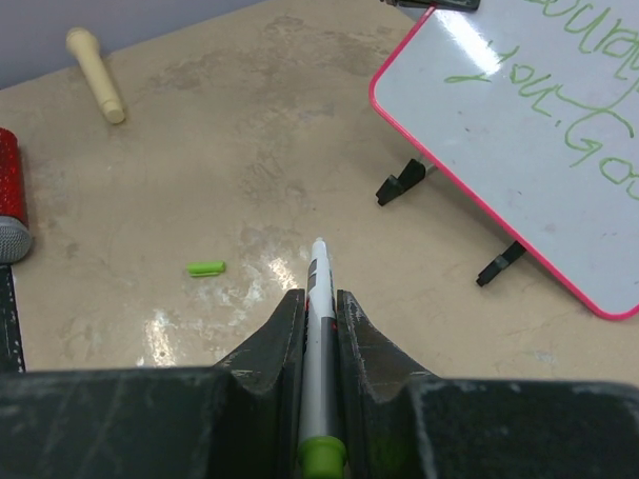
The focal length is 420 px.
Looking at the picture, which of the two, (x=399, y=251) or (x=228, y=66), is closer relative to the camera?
(x=399, y=251)

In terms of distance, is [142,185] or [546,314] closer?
[546,314]

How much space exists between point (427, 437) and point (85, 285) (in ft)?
1.69

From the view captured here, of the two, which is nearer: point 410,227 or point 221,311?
point 221,311

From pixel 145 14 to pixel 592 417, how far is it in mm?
890

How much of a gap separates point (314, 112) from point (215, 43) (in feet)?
0.87

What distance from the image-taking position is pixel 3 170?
21.09 inches

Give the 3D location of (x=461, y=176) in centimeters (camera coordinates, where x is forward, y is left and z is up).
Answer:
(42.0, -14.5, 6.4)

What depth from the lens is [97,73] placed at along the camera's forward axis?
65.1 cm

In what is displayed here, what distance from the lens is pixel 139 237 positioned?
503mm

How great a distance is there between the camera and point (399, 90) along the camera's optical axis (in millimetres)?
414

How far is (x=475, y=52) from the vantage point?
0.39m

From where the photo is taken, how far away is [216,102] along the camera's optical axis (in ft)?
2.09

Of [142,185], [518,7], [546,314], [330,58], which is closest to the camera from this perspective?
[518,7]

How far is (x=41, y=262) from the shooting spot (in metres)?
0.49

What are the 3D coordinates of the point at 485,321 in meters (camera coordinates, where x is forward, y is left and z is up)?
(0.412, -0.168, -0.083)

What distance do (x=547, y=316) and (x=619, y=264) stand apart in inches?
3.24

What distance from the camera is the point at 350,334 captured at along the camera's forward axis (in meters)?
0.10

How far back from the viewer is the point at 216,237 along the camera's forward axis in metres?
0.49

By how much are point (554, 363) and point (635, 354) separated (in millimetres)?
79

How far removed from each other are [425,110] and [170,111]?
1.328ft

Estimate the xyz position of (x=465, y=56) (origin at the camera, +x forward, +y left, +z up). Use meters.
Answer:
(0.394, -0.139, 0.175)

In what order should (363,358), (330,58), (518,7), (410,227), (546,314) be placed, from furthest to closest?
1. (330,58)
2. (410,227)
3. (546,314)
4. (518,7)
5. (363,358)
